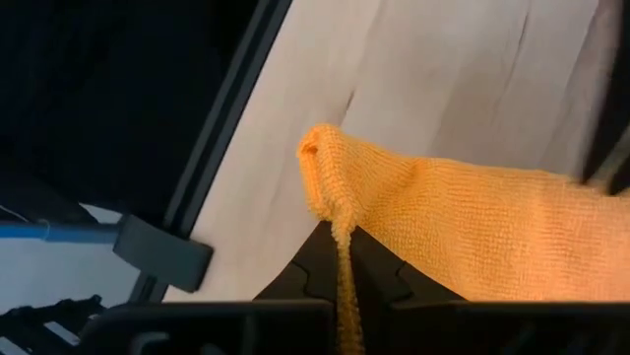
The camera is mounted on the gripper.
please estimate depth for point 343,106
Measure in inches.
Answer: 6.7 in.
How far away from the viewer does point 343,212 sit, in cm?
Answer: 9.9 cm.
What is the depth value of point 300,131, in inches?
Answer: 6.9 in.
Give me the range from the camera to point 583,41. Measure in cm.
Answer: 14.7 cm.
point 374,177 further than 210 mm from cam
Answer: No.
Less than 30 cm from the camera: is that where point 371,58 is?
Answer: Yes.
